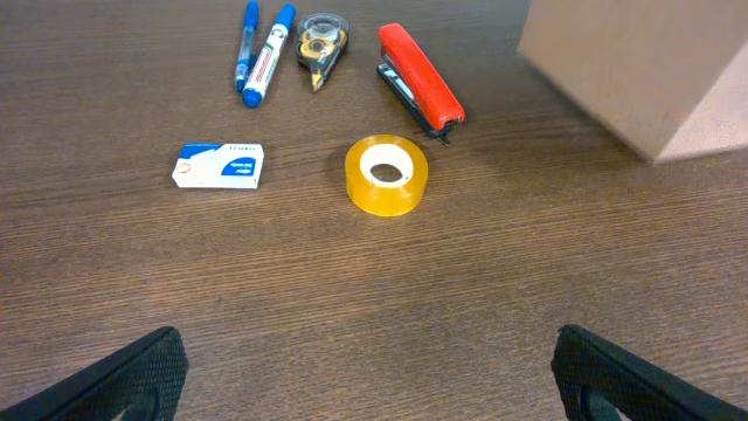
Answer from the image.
Q: I need to center on the marker at (258, 82). Shift left or right?
A: Looks like left.
Q: From fingertips to the roll at (382, 198), what's the distance in mm?
A: 147 millimetres, roughly.
Q: Up or down in my own frame, to aim at the marker at (258, 82)?
A: Shift up.
Q: If the gripper moves 300 millimetres in the direction it points, is it still short of the marker at (258, 82), or not?
A: no
